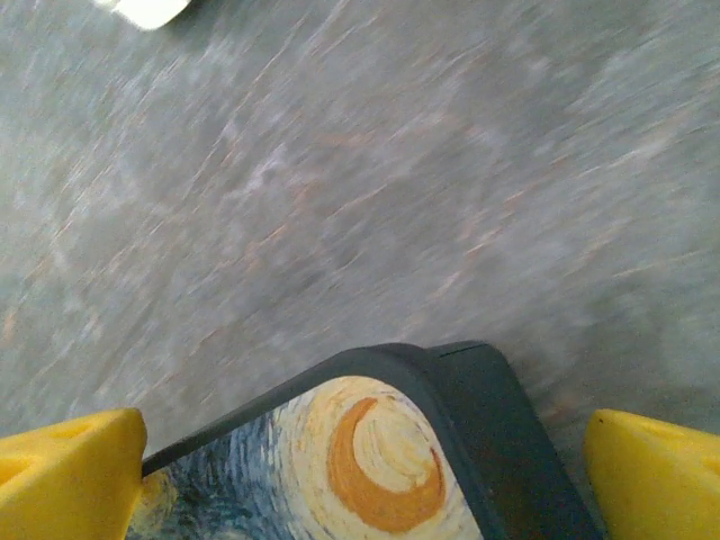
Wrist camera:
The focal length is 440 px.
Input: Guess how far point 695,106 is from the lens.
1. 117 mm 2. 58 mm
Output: 1
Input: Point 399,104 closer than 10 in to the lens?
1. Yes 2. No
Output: 1
